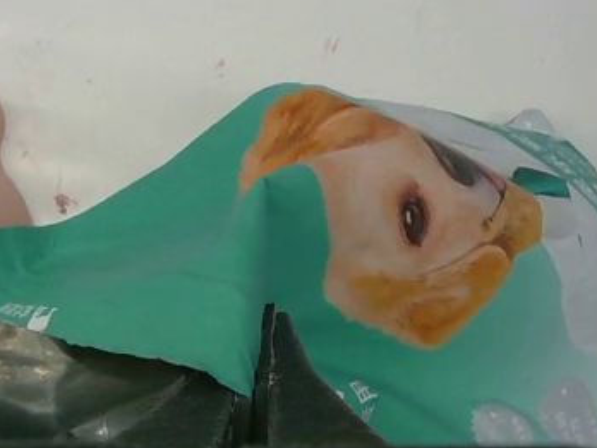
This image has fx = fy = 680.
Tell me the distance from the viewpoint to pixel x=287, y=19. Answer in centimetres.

roughly 50.5 centimetres

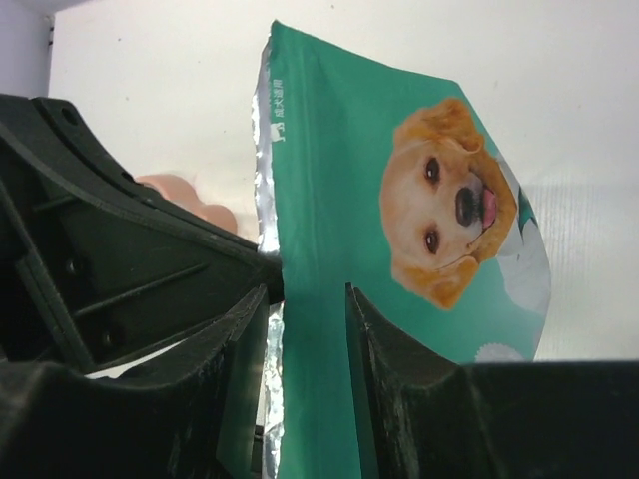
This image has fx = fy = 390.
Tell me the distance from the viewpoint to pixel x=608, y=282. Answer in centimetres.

roughly 40.6 centimetres

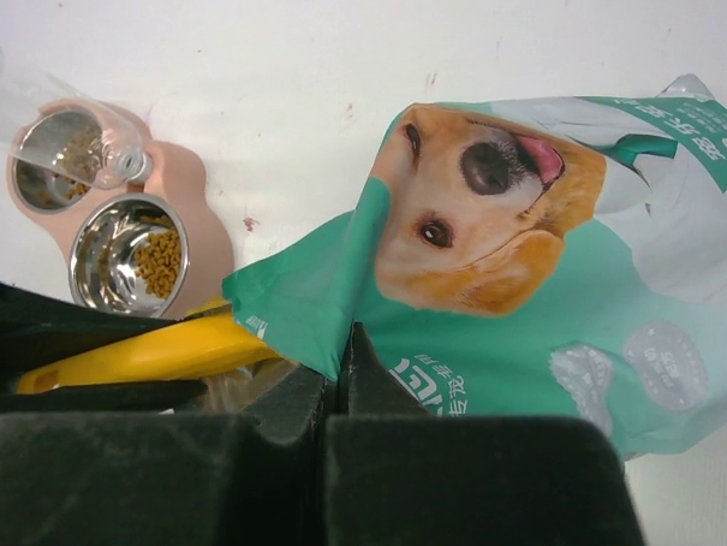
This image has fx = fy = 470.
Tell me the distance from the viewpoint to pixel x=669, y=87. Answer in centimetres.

roughly 39.1 centimetres

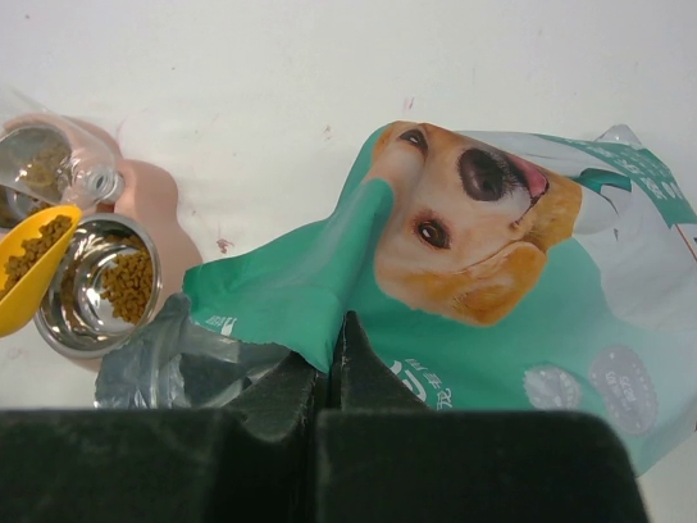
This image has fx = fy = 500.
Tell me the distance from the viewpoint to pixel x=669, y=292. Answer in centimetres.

roughly 25.2 centimetres

